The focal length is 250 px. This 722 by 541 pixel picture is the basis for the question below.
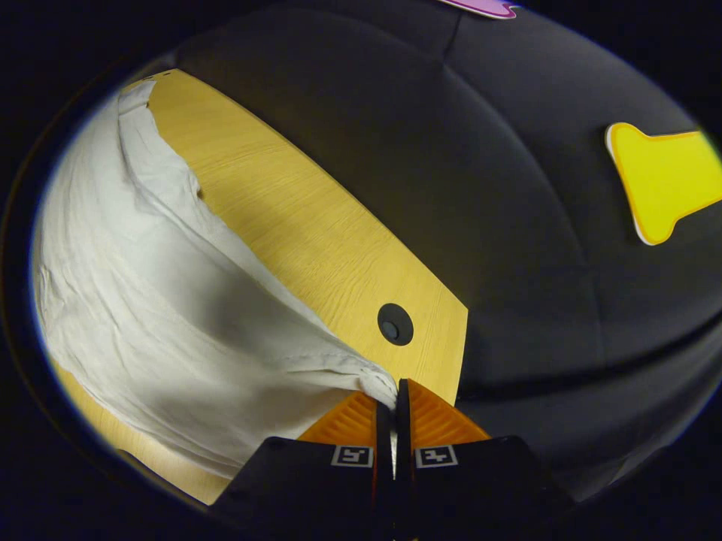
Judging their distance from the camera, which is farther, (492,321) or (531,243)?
(492,321)

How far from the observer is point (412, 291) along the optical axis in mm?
328

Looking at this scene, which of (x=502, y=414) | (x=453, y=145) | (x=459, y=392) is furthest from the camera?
(x=459, y=392)

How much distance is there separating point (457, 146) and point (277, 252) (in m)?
0.23

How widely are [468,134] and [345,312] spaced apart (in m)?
0.25

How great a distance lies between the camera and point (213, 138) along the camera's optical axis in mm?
233

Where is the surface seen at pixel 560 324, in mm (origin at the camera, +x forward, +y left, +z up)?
(303, -346, -106)

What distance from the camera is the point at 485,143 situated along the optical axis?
0.19 metres

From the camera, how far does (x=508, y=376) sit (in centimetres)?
34.5

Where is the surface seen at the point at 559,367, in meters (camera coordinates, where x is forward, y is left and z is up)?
(0.279, -0.343, -0.194)

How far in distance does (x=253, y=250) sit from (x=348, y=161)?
0.640 feet

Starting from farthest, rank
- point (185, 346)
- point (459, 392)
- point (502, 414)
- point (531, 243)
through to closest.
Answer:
point (459, 392)
point (502, 414)
point (531, 243)
point (185, 346)

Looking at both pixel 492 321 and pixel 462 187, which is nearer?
pixel 462 187

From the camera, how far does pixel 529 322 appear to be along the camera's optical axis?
1.123 ft

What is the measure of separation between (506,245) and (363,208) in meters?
0.22

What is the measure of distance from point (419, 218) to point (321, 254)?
15.3 centimetres

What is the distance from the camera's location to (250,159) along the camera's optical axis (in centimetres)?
26.1

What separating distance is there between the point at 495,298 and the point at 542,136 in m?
0.30

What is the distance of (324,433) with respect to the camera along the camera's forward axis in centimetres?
7.6

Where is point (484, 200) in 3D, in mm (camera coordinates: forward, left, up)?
(247, -144, 96)

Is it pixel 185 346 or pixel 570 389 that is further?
pixel 570 389

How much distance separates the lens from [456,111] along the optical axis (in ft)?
0.59

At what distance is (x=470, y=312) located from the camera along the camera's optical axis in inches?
16.47
